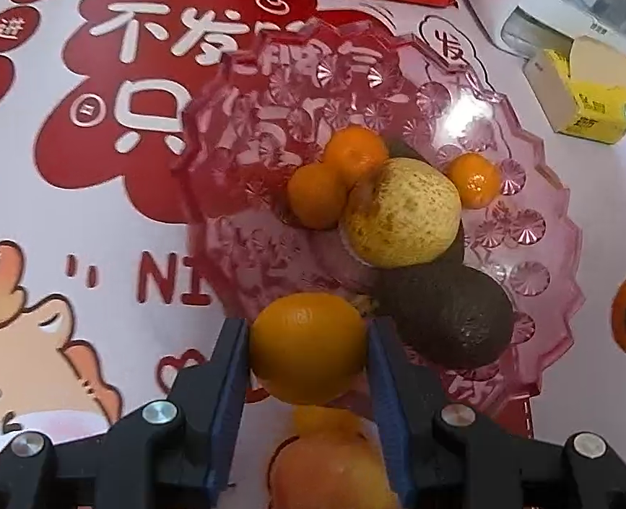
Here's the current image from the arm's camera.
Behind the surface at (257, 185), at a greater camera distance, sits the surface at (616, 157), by 221mm.
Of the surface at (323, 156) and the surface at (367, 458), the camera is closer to the surface at (367, 458).
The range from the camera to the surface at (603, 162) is 468mm.
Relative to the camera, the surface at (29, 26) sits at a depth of 285mm.
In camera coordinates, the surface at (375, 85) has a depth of 317mm.
